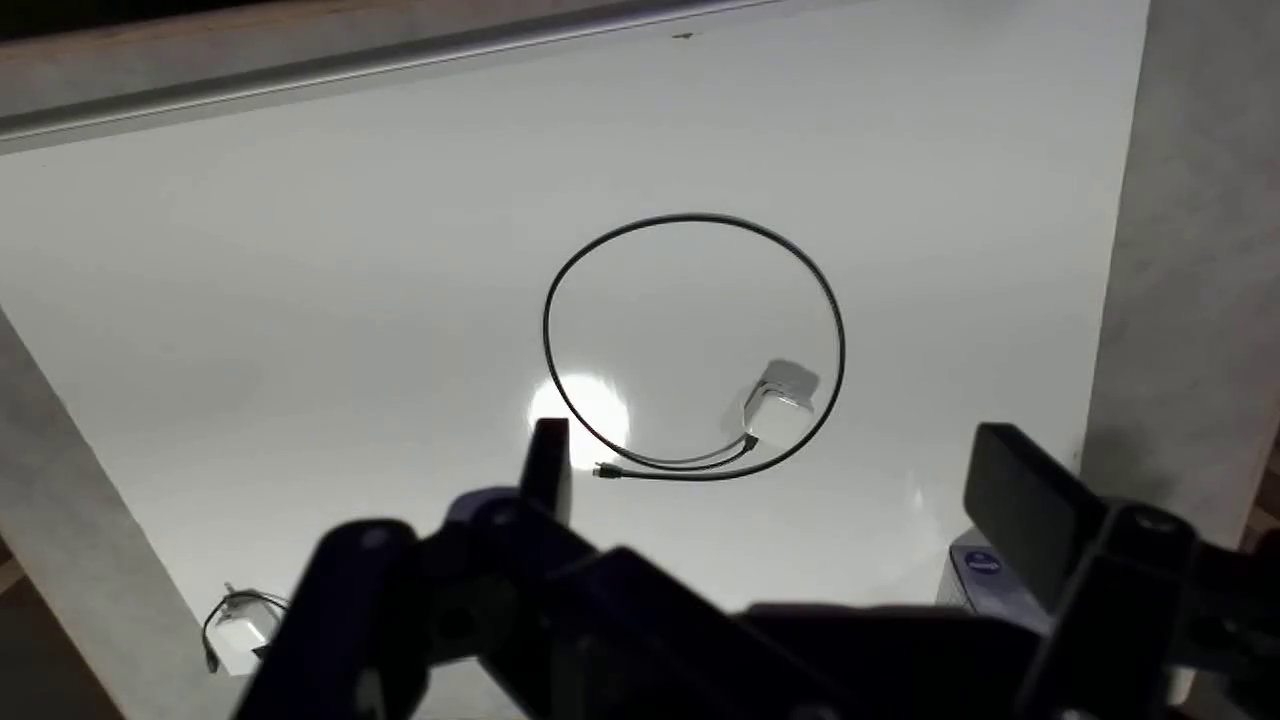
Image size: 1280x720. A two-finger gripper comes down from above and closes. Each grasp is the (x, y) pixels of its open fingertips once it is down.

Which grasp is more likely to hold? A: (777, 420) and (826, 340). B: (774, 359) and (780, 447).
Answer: B

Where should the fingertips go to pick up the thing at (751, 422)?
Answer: [[728, 392], [822, 418]]

